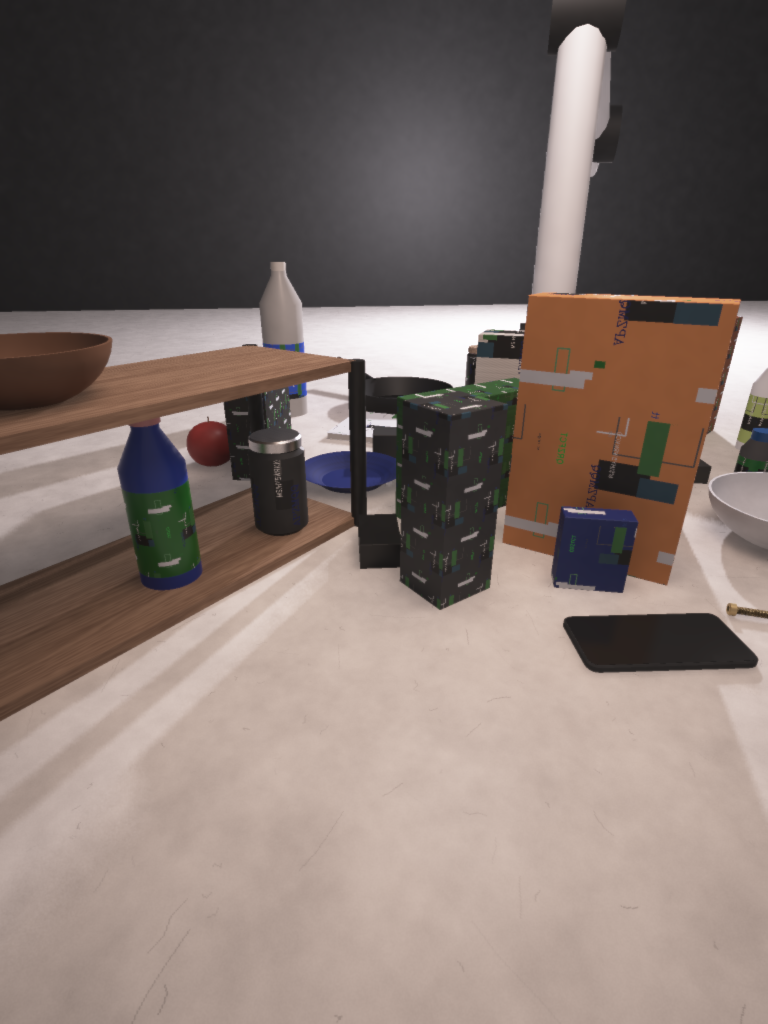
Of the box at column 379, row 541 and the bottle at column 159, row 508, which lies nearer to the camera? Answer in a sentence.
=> The bottle is nearer the lens.
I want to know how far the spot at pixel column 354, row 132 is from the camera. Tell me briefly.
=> Looks like 330 centimetres.
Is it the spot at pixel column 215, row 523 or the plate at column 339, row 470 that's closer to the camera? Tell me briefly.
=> Should be the spot at pixel column 215, row 523.
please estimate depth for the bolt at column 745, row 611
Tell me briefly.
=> Approximately 55 centimetres.
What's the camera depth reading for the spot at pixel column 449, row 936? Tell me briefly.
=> About 30 centimetres.
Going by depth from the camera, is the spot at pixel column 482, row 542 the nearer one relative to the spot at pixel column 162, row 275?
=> yep
